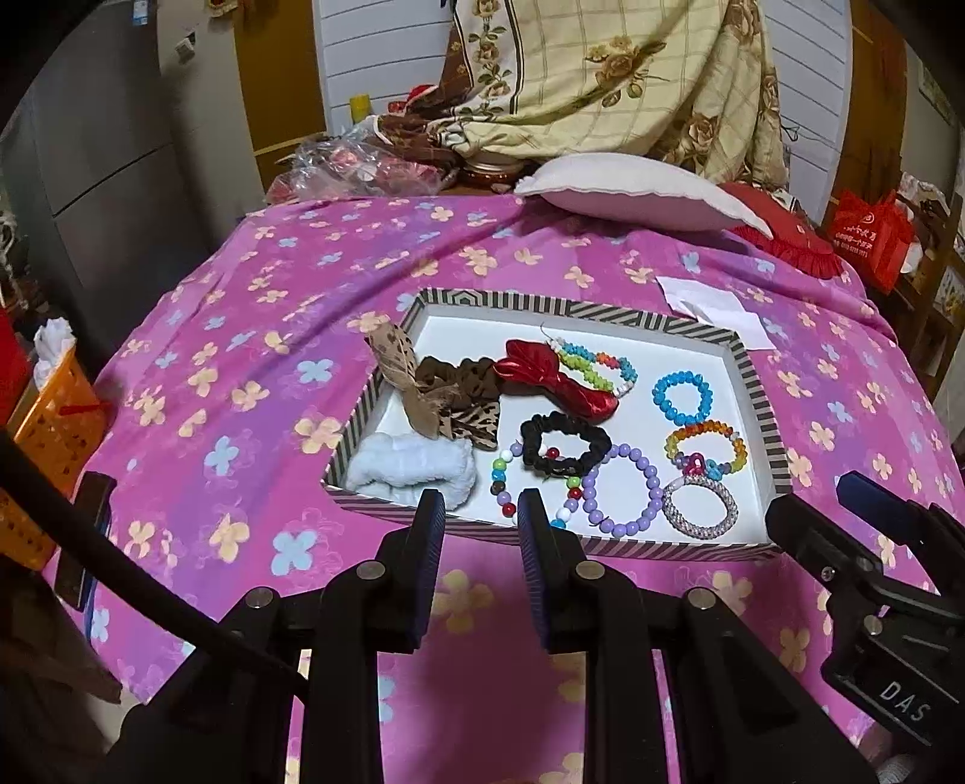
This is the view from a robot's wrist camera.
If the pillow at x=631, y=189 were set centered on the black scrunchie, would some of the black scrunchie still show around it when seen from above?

No.

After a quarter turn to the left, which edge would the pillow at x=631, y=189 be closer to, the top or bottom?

Top.

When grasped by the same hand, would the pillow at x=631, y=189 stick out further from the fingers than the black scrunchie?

Yes.

